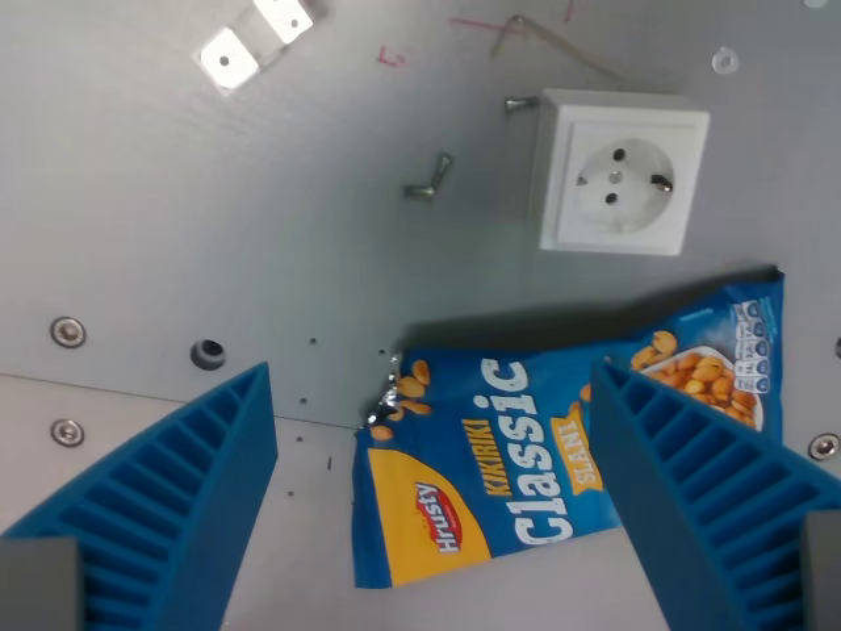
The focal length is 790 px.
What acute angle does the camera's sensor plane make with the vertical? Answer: 66°
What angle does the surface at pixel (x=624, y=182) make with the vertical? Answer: 83°
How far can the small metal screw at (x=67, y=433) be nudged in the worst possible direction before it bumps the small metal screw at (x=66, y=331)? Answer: 4.4 centimeters
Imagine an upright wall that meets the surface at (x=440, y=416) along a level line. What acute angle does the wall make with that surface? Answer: 80°
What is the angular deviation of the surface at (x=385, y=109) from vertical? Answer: 90°
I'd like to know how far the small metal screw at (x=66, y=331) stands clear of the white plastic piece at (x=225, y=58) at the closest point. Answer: 15.0 centimeters
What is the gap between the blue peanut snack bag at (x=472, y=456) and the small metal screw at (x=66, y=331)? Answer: 14.9 centimeters
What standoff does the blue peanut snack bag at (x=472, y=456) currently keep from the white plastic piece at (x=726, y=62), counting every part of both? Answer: 9.7 centimeters
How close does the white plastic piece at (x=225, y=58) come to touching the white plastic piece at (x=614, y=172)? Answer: 12.3 centimeters
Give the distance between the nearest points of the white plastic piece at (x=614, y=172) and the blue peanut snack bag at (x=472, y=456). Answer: 3.8 centimeters
